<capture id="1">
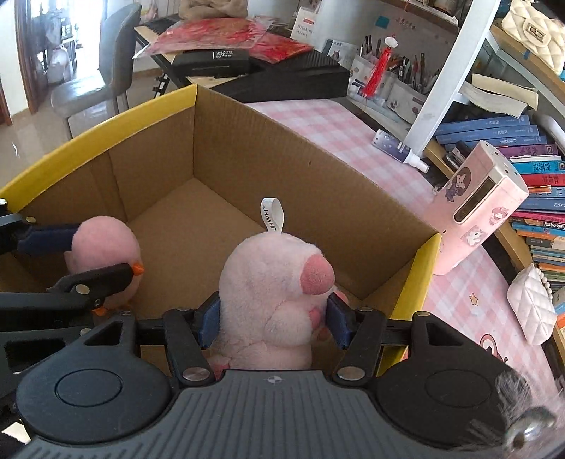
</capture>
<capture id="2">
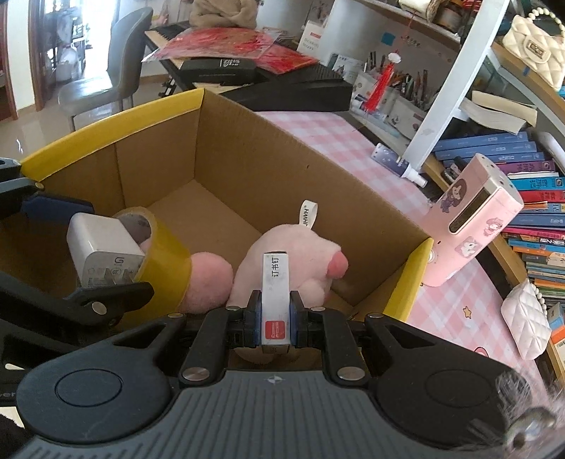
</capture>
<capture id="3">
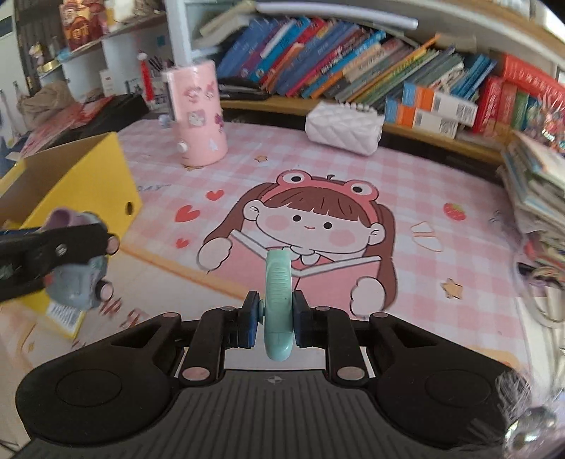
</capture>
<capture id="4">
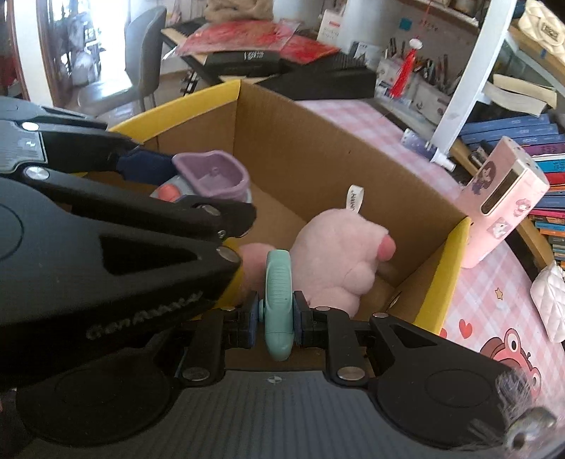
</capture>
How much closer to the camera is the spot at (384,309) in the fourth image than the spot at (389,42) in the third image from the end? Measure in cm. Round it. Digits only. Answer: 40
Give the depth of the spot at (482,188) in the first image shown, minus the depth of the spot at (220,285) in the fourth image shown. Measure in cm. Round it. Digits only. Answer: 13
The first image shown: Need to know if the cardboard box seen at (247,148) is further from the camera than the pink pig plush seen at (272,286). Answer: Yes.
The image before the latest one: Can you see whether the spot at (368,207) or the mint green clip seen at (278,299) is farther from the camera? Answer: spot at (368,207)
